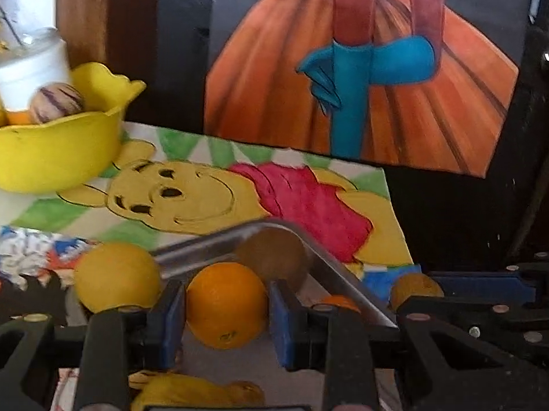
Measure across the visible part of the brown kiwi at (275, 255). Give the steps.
Physical size: about 5.0 cm
Edge pixels: (251, 236), (305, 278)
Size in the image = sqrt((305 - 251)^2 + (278 - 236)^2) = 68 px
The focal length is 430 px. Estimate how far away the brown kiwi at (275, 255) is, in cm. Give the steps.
Depth = focal length * physical size / size in the image = 430 * 5.0 / 68 = 31.6 cm
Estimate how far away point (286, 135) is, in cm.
80.2
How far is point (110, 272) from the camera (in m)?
0.274
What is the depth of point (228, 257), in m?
0.361
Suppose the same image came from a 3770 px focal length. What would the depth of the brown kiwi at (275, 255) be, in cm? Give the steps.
Depth = focal length * physical size / size in the image = 3770 * 5.0 / 68 = 277.2 cm
